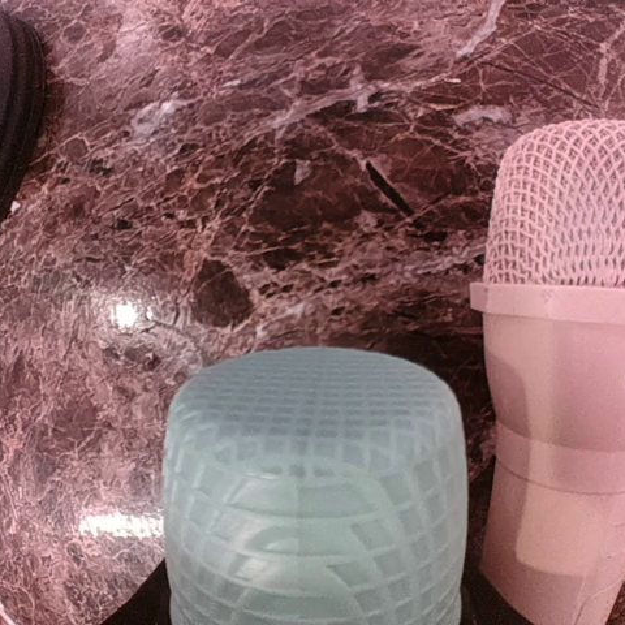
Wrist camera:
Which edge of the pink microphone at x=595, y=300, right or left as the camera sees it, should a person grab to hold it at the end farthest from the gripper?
Right
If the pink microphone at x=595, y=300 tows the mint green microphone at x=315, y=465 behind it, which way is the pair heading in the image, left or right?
Right
